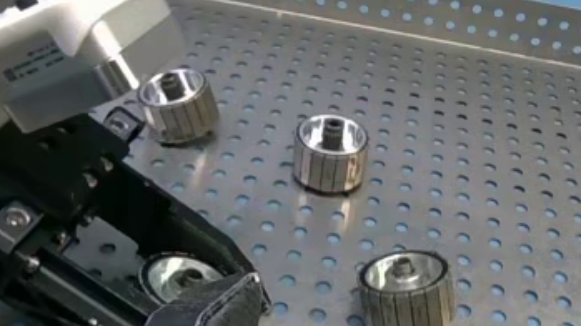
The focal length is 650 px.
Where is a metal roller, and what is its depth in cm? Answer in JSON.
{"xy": [407, 286], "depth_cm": 25.1}
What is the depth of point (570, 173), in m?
0.357
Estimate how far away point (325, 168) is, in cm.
30.1
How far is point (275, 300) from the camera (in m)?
0.264
